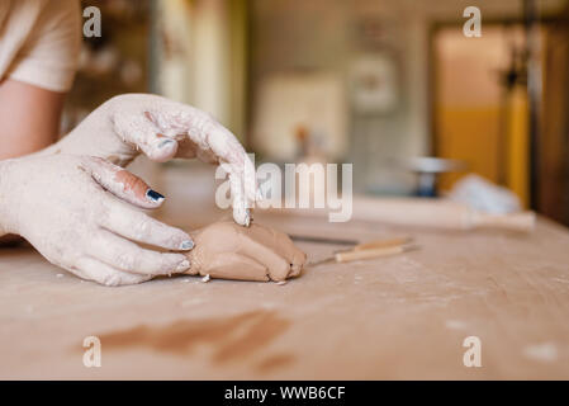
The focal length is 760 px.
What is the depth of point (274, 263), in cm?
76.1
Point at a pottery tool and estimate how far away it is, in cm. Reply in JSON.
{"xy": [427, 215], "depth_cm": 120.1}
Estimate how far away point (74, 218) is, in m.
0.729
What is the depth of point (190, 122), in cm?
80.8
